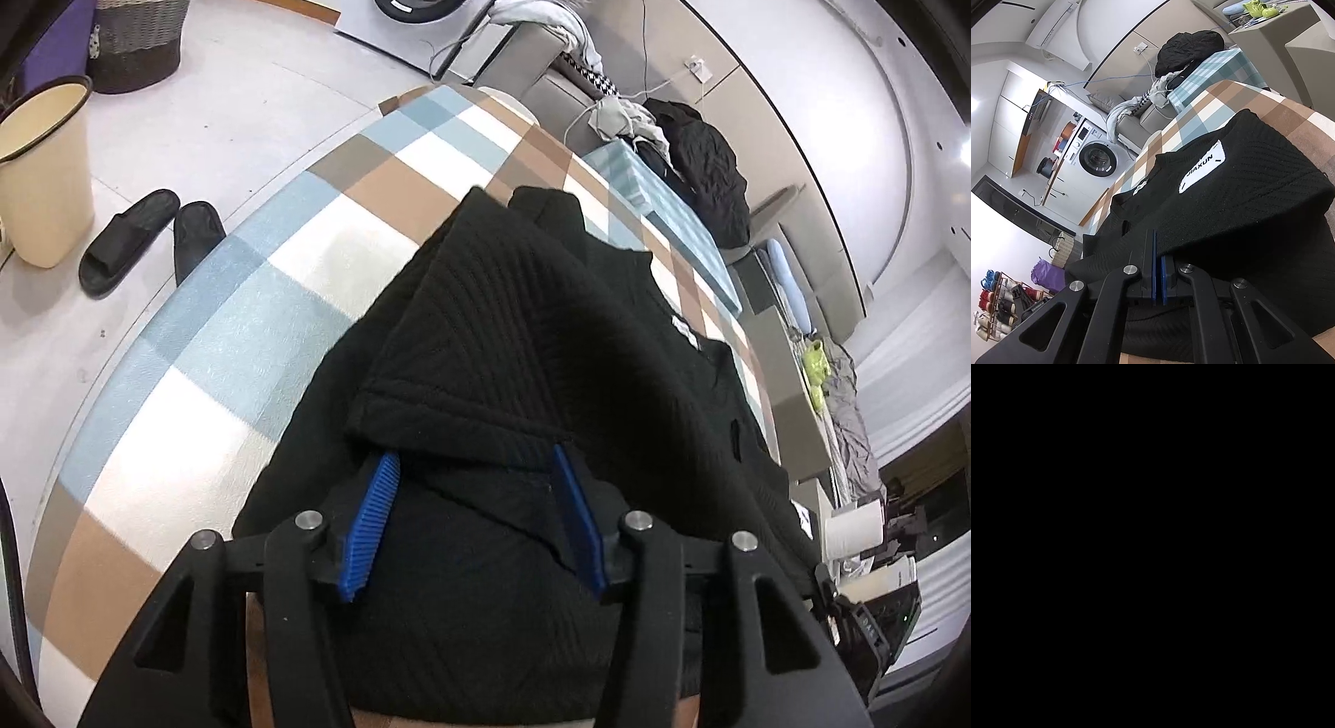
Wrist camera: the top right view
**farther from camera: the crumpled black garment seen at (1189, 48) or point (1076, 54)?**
point (1076, 54)

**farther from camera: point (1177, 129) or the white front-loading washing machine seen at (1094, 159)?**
white front-loading washing machine seen at (1094, 159)

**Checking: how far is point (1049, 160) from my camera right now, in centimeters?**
254.2

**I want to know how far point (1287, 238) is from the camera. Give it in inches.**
4.6

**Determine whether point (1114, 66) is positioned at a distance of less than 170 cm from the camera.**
No

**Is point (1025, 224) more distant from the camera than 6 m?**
No

